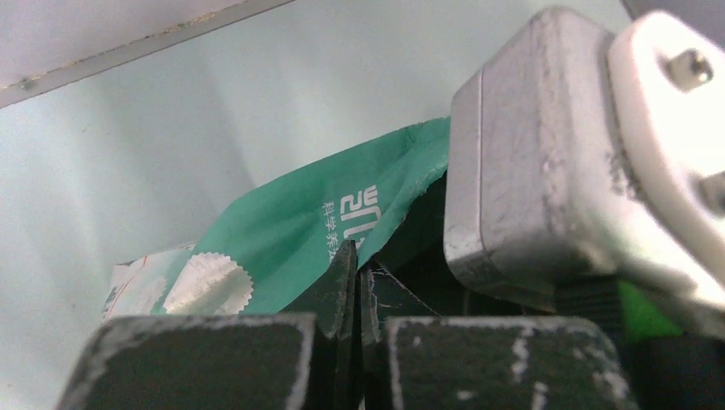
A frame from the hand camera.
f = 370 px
Question: Checking: how far is pixel [369, 123] from my camera right now, in centimetres? Answer in a sentence.
Answer: Pixel [369, 123] has a depth from the camera of 44.4 cm.

Question: Which is closest to the camera between pixel [373, 193] and pixel [66, 176]? Answer in a sentence.
Answer: Out of pixel [373, 193] and pixel [66, 176], closest to the camera is pixel [373, 193].

Question: Depth reading at pixel [205, 198], in centimetres? Answer in a sentence.
Answer: Judging by eye, pixel [205, 198] is 40.2 cm from the camera.

Question: camera to pixel [434, 26] distance pls
Answer in centimetres. Answer in a sentence.
Answer: Pixel [434, 26] lies at roughly 47.7 cm from the camera.

Question: How far away from the viewer does pixel [199, 380] sit, in centimetres? Answer in a sentence.
Answer: The camera's distance to pixel [199, 380] comes out to 3.0 cm.

Question: I need to know if pixel [398, 385] is closer than 2 cm to the camera.
Answer: No

